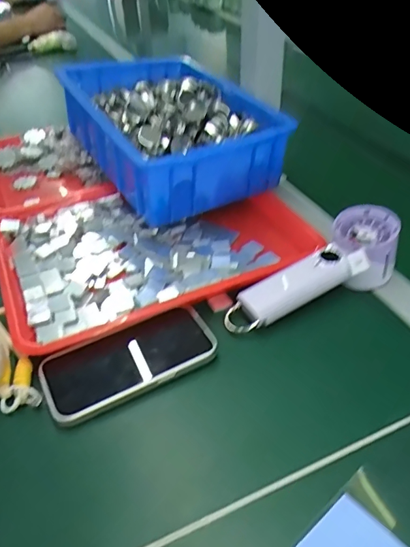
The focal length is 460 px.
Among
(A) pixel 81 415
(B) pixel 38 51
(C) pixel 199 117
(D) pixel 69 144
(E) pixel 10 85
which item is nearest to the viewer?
(A) pixel 81 415

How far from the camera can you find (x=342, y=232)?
1.538ft

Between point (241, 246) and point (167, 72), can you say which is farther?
point (167, 72)

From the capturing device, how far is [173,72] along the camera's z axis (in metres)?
0.705

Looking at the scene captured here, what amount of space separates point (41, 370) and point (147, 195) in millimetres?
217

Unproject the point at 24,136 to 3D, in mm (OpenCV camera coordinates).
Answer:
(-276, -208, 715)

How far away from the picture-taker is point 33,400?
1.276ft

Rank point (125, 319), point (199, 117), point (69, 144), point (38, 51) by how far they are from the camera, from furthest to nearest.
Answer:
1. point (38, 51)
2. point (69, 144)
3. point (199, 117)
4. point (125, 319)

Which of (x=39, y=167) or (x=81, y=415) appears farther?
(x=39, y=167)

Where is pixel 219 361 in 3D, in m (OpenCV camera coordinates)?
(0.013, 0.080, 0.416)

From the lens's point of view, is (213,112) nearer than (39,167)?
Yes

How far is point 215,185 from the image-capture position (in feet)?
1.736

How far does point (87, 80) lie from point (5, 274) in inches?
12.63

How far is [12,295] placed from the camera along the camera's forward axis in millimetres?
454

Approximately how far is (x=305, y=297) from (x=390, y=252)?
0.309 ft

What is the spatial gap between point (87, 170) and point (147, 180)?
0.639 feet

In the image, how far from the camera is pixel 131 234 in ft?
1.784

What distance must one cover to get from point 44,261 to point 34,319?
3.37 inches

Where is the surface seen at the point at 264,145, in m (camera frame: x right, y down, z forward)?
(0.068, -0.146, 0.529)

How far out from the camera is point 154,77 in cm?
69.1

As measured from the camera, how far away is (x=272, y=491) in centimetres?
32.6

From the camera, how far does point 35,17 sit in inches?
50.71

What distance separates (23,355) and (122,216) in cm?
22.1
